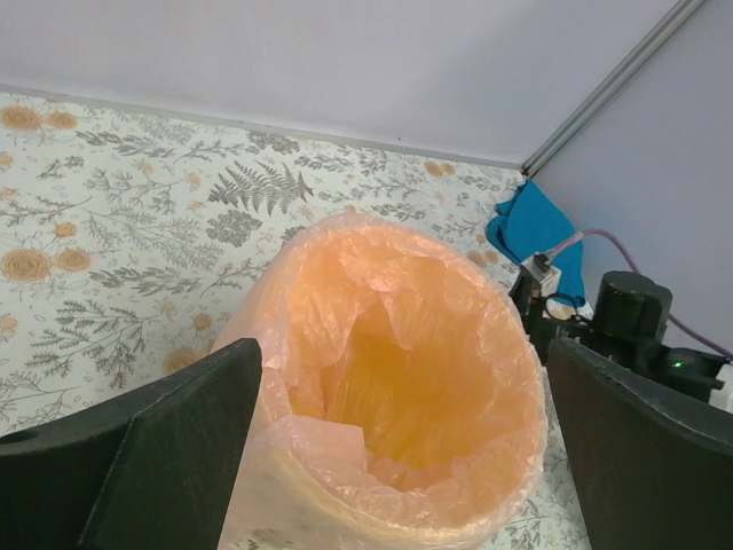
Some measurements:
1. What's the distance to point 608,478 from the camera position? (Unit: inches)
Estimated at 3.9 inches.
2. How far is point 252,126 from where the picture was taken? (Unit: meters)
Depth: 0.768 meters.
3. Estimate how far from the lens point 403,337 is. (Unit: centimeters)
Around 46.2 centimeters.
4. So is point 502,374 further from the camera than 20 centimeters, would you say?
yes
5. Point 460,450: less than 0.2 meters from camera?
no
